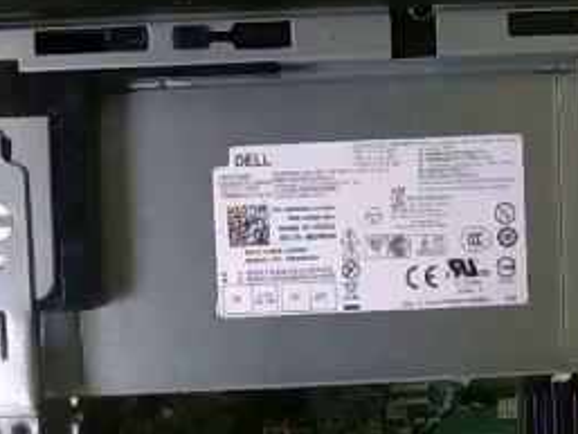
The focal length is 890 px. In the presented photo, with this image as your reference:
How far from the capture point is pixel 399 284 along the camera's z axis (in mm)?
225

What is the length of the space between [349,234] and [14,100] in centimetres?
8.7

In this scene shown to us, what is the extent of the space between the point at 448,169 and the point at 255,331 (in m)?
0.063

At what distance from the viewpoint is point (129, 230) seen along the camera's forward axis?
0.221m

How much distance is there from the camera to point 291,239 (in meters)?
0.223

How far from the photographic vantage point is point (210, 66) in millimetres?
215

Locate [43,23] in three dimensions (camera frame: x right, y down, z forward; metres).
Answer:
(-0.058, -0.045, 0.211)

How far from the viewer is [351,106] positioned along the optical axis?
0.225m

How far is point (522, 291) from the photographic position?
226 mm

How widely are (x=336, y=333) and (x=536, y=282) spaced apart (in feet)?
0.171

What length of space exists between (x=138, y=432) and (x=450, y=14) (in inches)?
7.86

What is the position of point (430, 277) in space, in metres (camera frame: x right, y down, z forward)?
(0.035, 0.016, 0.225)

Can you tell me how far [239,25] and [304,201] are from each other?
0.148ft

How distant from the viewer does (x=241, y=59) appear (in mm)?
214

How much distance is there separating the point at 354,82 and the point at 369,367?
7.2 centimetres

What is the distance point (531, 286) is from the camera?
0.227 m

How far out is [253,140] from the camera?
0.223 metres

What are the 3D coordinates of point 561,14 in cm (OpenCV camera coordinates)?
(6.5, -4.8, 21.8)
